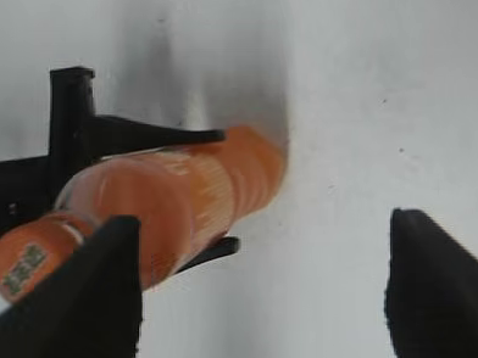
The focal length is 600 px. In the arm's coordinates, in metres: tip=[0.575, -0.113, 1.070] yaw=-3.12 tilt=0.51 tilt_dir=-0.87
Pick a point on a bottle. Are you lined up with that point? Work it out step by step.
Bottle: at (190, 191)
Going straight down, the gripper lands at: (404, 156)
Offset right in the image ≈ -0.079 m
Offset up in the image ≈ -0.006 m
Image right, in the arm's axes = (cos(yaw), sin(yaw)) = (cos(-3.12), sin(-3.12)) = (-1.000, -0.022)
Image up, in the arm's axes = (-sin(yaw), cos(yaw)) = (0.022, -1.000)
Move = offset right · image right + offset up · image up = -0.079 · (-1.000, -0.022) + (-0.006) · (0.022, -1.000) = (0.079, 0.008) m
Goal = tip + move = (0.575, -0.113) + (0.079, 0.008) = (0.654, -0.105) m
Length of the move = √(0.079² + 0.008²) = 0.079 m
Lined up (within 0.02 m)? 0.079 ≥ 0.02, so no
